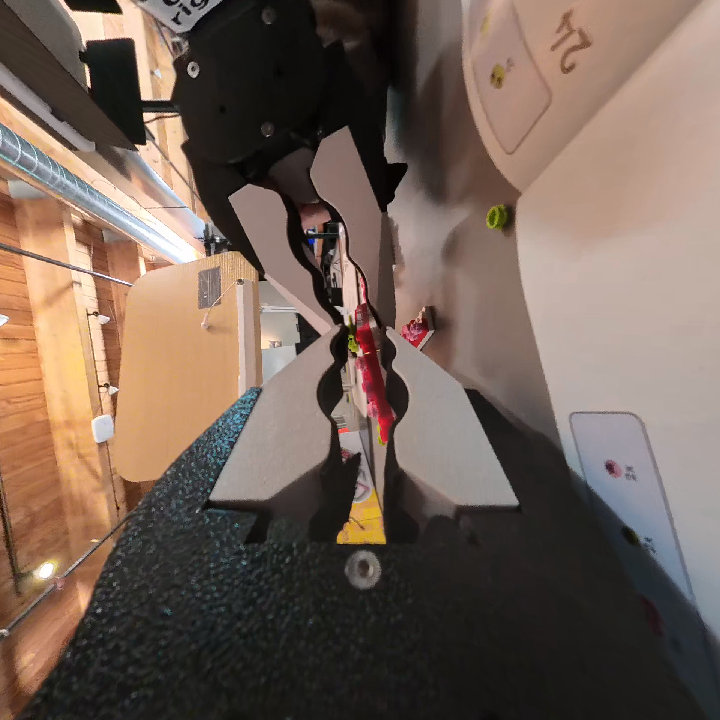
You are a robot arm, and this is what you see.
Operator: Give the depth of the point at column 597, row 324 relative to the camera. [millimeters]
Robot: That's 69 millimeters.
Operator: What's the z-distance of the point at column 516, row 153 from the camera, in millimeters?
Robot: Its depth is about 85 millimeters.
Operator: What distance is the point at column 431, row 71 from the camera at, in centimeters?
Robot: 14.4 centimeters from the camera.
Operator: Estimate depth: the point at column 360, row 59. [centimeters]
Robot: That's 17.1 centimeters.
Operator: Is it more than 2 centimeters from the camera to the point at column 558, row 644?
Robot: yep
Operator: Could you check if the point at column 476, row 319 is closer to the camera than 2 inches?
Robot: nope
